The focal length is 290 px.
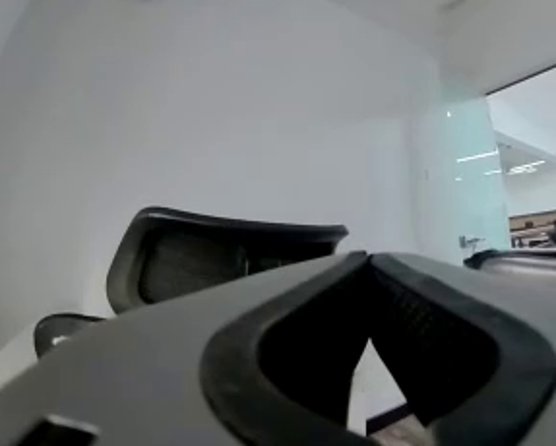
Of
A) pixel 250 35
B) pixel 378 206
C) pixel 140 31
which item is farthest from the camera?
pixel 378 206

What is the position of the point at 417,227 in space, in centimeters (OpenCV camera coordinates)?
(82.0, 6.6, 167.2)

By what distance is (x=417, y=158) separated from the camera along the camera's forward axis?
169.5 cm

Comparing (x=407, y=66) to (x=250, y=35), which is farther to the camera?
(x=407, y=66)

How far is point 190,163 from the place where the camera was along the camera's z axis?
119.5 centimetres

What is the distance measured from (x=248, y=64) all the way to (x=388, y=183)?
1.004 metres

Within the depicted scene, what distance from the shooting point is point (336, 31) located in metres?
1.493

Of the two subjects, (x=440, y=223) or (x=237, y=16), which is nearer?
(x=237, y=16)

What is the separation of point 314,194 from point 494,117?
6.294 feet

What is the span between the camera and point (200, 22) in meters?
1.183

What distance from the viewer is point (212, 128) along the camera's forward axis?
4.027 feet

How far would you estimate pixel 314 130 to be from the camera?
1433 millimetres

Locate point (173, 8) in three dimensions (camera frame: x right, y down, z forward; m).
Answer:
(-0.544, -0.909, 1.121)

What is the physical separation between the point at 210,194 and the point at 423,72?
1.724 metres

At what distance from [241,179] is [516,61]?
232.0 centimetres

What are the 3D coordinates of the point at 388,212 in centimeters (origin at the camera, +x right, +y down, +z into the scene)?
(61.0, -3.8, 160.2)

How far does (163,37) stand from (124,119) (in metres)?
0.397

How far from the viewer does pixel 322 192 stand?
1.450 m

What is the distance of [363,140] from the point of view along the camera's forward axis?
1.546m

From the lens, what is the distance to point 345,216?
4.928ft

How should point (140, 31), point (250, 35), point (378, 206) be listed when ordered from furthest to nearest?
point (378, 206), point (250, 35), point (140, 31)

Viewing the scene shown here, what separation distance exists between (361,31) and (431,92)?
28.10 inches

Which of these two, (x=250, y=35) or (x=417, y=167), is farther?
(x=417, y=167)
